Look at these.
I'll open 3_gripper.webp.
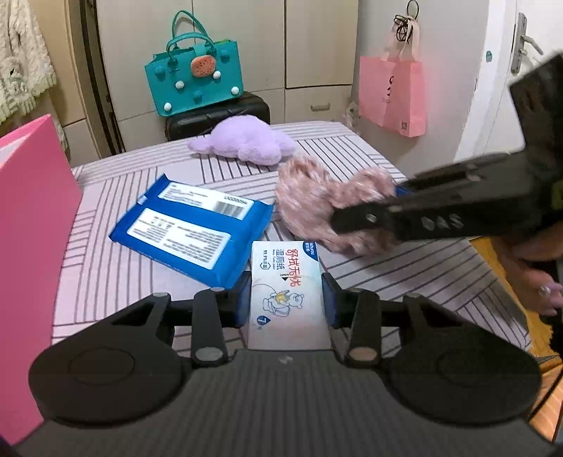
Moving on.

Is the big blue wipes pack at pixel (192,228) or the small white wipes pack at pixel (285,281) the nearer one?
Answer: the small white wipes pack
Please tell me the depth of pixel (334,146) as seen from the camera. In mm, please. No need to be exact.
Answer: ~326 mm
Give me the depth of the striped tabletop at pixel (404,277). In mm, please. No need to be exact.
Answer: ~179 mm
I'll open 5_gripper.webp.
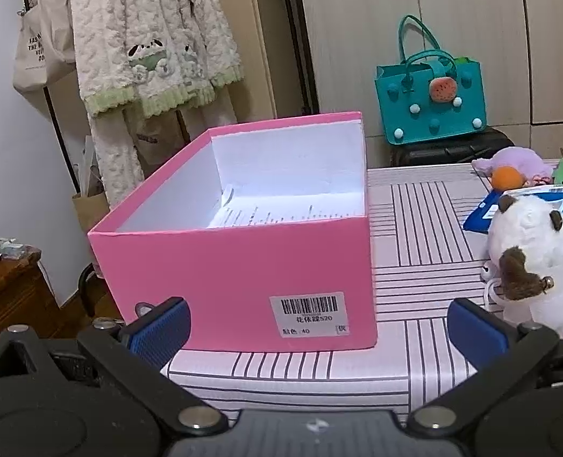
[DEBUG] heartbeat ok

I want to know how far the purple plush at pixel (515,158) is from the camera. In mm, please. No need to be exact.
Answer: ~453 mm
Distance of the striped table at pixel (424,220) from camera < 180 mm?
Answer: no
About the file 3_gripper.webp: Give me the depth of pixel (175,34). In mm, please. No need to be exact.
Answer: ~698 mm
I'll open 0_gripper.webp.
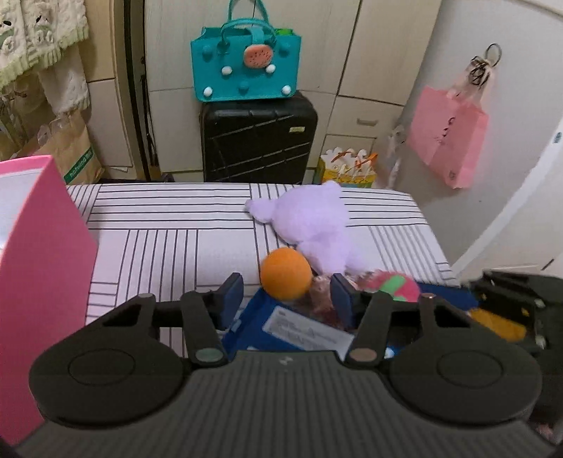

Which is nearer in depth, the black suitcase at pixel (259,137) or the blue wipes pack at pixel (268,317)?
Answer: the blue wipes pack
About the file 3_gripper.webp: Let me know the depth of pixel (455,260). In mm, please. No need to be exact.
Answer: ~190 mm
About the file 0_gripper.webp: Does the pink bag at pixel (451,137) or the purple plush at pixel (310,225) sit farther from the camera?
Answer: the pink bag
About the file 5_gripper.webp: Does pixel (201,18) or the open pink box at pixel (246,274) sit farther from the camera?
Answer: pixel (201,18)
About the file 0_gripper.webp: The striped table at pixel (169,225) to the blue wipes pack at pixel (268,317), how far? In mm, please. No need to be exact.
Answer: ~131 mm
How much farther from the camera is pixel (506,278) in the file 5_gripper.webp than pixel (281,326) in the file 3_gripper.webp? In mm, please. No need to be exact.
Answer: 117 mm
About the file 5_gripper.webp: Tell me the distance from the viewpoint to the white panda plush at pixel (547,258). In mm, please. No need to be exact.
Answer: ~255 mm
